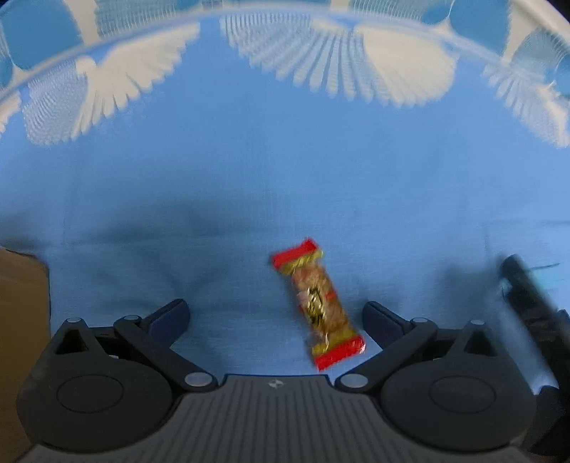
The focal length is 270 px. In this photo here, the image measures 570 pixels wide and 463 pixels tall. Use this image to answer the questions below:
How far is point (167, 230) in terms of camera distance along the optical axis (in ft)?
0.547

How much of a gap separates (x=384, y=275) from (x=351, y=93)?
6.16 inches

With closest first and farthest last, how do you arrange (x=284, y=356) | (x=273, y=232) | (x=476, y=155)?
(x=284, y=356)
(x=273, y=232)
(x=476, y=155)

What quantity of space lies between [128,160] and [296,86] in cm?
15.3

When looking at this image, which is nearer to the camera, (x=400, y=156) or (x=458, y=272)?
(x=458, y=272)

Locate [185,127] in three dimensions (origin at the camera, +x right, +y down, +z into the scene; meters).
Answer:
(-0.075, -0.089, 0.190)

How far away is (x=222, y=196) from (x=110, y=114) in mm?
157

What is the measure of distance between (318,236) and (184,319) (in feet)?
0.308

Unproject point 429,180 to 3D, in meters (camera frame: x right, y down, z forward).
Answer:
(0.117, -0.045, 0.178)

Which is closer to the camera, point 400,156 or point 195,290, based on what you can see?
point 195,290

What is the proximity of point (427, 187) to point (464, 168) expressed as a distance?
5.3 cm

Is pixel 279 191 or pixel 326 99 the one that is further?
pixel 326 99

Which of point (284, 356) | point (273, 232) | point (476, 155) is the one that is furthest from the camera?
point (476, 155)

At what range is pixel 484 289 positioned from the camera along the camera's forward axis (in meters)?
0.153

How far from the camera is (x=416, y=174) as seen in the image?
0.588 feet

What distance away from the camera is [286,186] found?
175 mm

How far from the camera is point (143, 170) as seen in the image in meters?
0.180

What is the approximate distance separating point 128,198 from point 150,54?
0.587 ft

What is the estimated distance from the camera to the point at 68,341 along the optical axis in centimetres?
6.8

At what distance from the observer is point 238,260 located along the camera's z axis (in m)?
0.161

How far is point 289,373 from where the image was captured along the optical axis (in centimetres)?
14.2

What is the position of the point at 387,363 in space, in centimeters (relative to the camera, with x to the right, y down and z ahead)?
(3.1, 3.6, 6.6)

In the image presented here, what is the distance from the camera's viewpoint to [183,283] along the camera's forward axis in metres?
0.157
